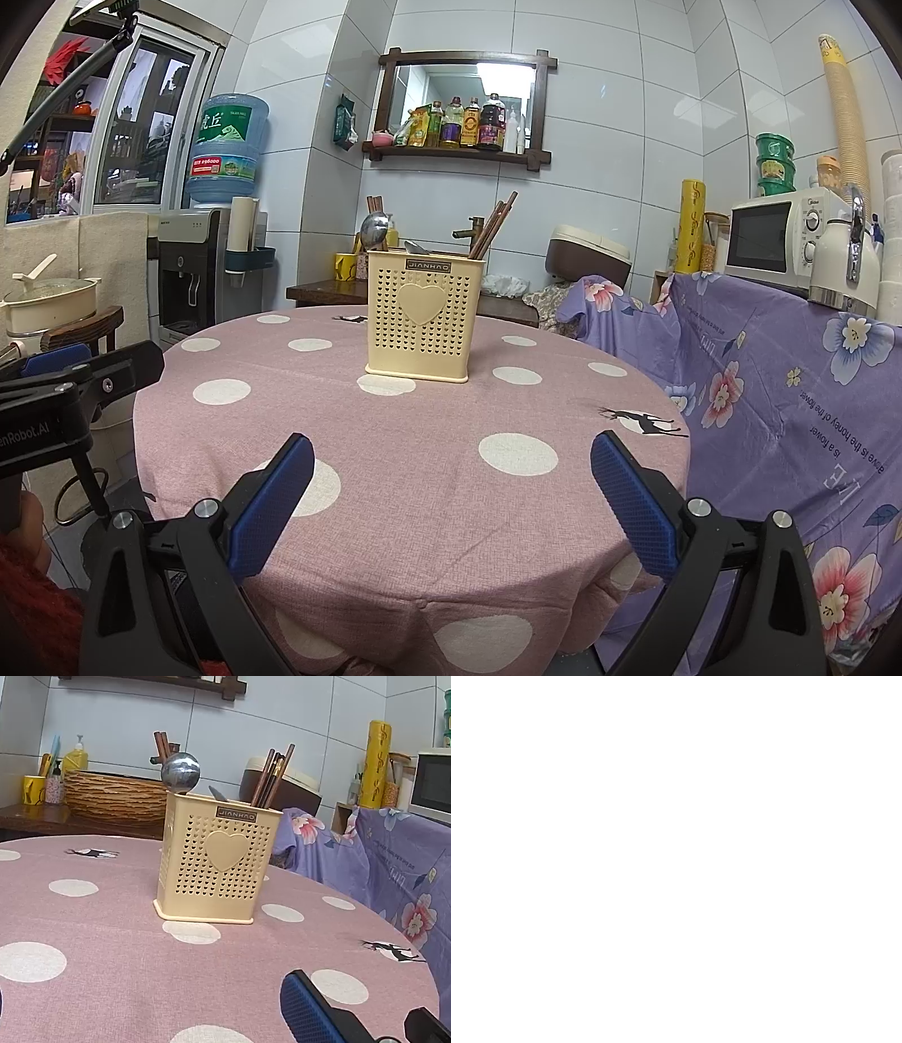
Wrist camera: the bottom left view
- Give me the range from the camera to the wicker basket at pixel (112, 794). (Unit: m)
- Looks like 0.918 metres.
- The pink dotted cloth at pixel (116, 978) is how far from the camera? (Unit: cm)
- The camera is 28.3 centimetres from the pink dotted cloth at pixel (116, 978).
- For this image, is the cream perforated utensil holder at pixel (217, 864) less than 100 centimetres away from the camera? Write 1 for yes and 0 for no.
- 1
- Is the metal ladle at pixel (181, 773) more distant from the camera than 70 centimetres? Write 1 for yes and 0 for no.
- 0
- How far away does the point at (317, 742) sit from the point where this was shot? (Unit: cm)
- I'd estimate 142.9 centimetres.
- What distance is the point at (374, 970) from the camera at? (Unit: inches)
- Its depth is about 16.1 inches.
